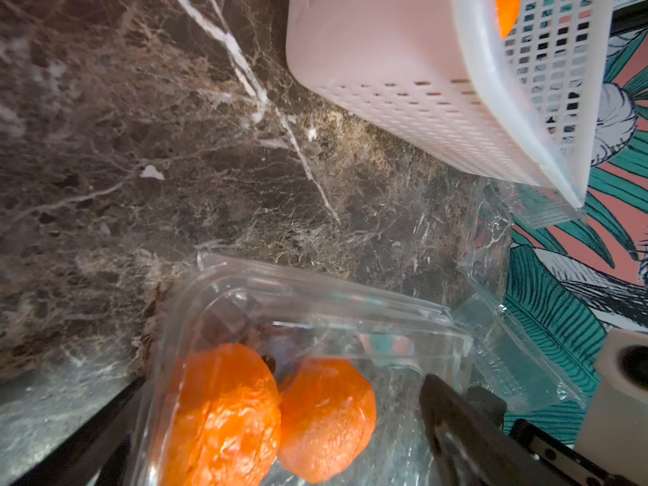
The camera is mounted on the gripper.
(1) To reach the white basket @ x=411, y=63 in this image, which way should the orange @ x=225, y=431 go vertically?
Solution: up
(2) Horizontal position check: is the orange @ x=225, y=431 right or left of the white basket @ x=411, y=63 in the image?
Solution: left
